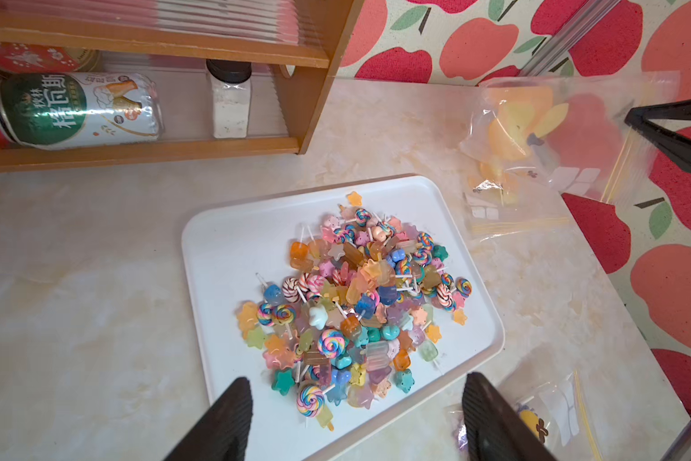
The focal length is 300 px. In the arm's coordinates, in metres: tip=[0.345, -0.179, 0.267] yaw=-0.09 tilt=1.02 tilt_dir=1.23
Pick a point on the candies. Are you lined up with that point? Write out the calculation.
Candies: at (357, 309)
Going straight down, the gripper lands at: (258, 394)
Gap right in the picture ≈ 0.092 m
Gap up in the picture ≈ 0.078 m
Picture right, in the arm's axes = (cos(yaw), sin(yaw)) = (cos(-0.09), sin(-0.09)) = (0.996, -0.090)
Picture up, in the arm's axes = (-sin(yaw), cos(yaw)) = (0.090, 0.996)
Move = gap right × picture right + gap up × picture up = 0.092 × (0.996, -0.090) + 0.078 × (0.090, 0.996) = (0.099, 0.069) m
New position = tip + move = (0.345, -0.179) + (0.099, 0.069) = (0.444, -0.110) m
Distance to move = √(0.099² + 0.069²) = 0.121 m
Lined up (within 0.02 m)? 0.121 ≥ 0.02, so no
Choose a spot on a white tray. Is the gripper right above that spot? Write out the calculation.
White tray: at (226, 253)
Going straight down, the gripper lands at: (258, 394)
Gap right in the picture ≈ -0.055 m
Gap up in the picture ≈ 0.132 m
Picture right, in the arm's axes = (cos(yaw), sin(yaw)) = (cos(-0.09), sin(-0.09)) = (0.996, -0.090)
Picture up, in the arm's axes = (-sin(yaw), cos(yaw)) = (0.090, 0.996)
Move = gap right × picture right + gap up × picture up = -0.055 × (0.996, -0.090) + 0.132 × (0.090, 0.996) = (-0.043, 0.136) m
New position = tip + move = (0.345, -0.179) + (-0.043, 0.136) = (0.302, -0.043) m
Distance to move = √((-0.043)² + 0.136²) = 0.143 m
Lined up (within 0.02 m)? 0.143 ≥ 0.02, so no
